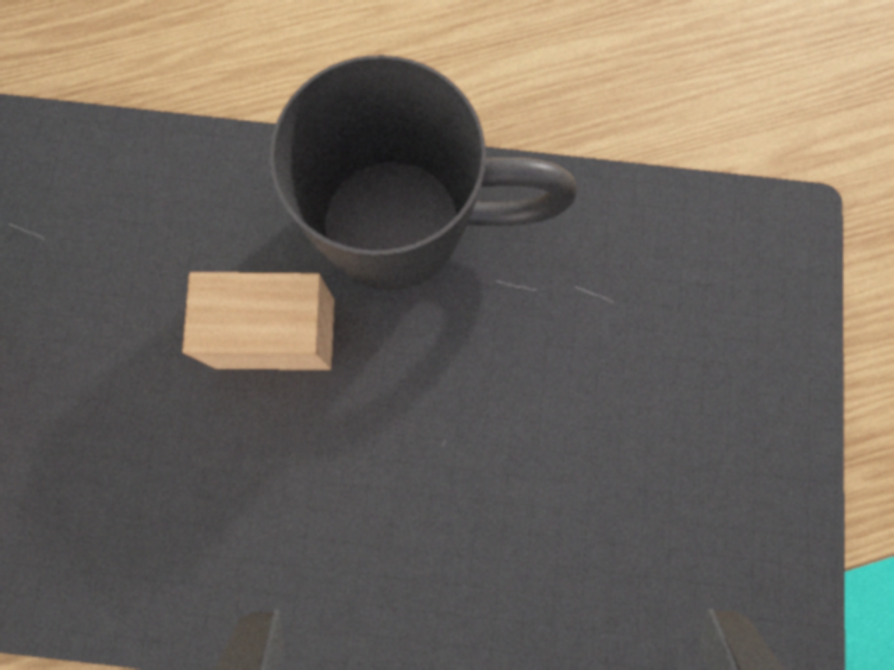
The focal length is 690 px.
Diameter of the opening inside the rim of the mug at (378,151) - 70 millimetres
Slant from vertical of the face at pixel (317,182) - 7 degrees
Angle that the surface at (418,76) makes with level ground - 88 degrees
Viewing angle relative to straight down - 12 degrees
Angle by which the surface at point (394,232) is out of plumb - 90 degrees
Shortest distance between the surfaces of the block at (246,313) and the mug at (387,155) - 7 millimetres
